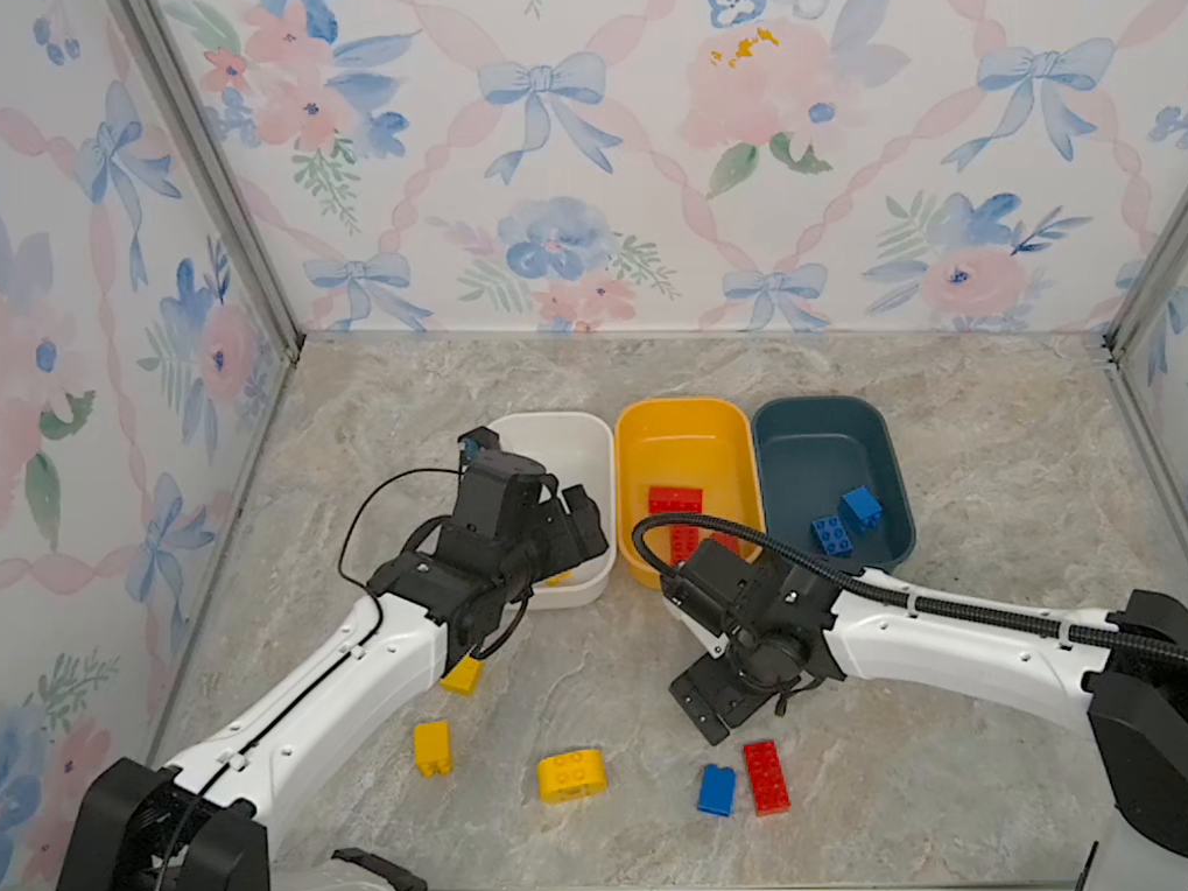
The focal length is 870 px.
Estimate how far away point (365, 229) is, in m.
1.129
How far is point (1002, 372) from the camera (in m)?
1.201
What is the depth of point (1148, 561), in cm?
101.6
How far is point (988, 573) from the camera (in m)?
1.003
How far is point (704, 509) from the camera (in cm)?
104.1
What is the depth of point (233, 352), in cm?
113.4
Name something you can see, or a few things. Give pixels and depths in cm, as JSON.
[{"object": "large yellow lego brick", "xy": [571, 776], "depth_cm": 82.1}, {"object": "blue lego brick", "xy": [863, 510], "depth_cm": 101.9}, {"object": "yellow lego brick", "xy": [431, 743], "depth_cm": 85.6}, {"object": "blue lego brick", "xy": [716, 797], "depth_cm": 83.6}]
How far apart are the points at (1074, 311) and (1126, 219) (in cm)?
15.9
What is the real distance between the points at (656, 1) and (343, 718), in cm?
76.5
